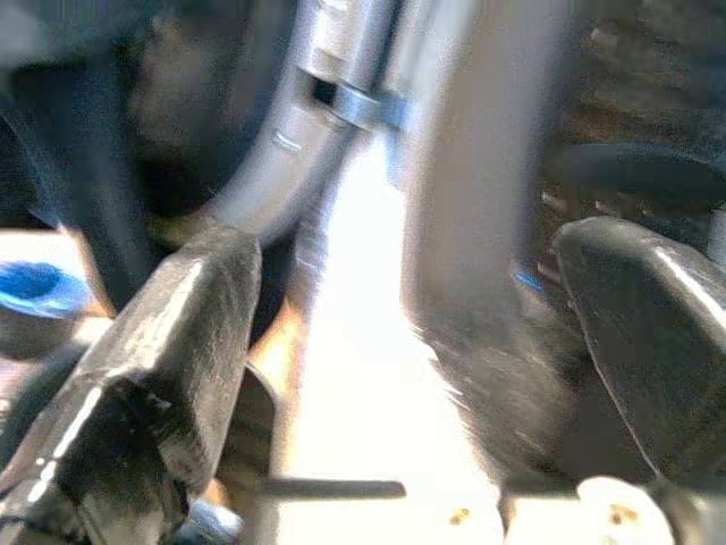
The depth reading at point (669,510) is 59 mm.
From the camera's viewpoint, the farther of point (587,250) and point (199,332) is point (587,250).
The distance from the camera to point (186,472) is 66 mm.
